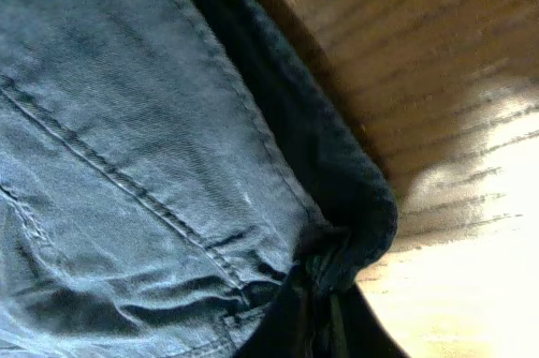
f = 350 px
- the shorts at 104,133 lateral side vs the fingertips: left
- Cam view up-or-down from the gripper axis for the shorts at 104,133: up
